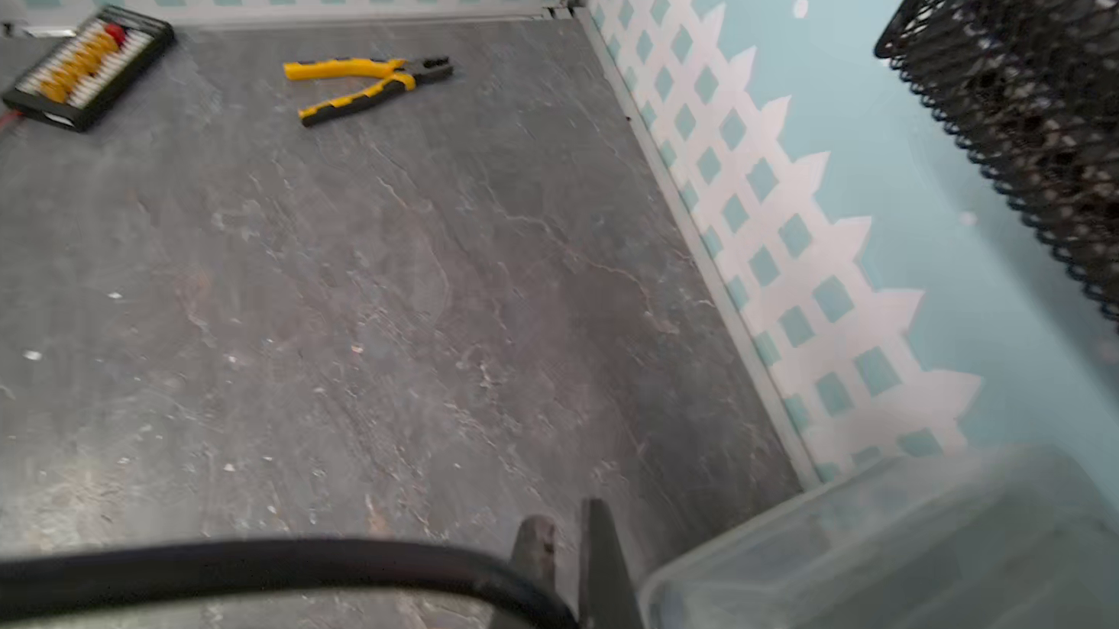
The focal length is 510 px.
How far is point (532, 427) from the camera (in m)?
0.416
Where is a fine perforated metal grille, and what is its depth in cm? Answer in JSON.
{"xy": [1092, 37], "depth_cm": 13.7}
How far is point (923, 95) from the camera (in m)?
0.176
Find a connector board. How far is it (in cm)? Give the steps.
Pixel: (73, 84)
Opposite edges: (37, 119), (144, 16)
Span in the image = sqrt((144 - 37)**2 + (119 - 16)**2) = 149 px
Real span ~ 14.1 cm
Depth = focal length * real span / span in the image = 510 * 14.1 / 149 = 48.3 cm
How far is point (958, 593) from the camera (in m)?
0.205
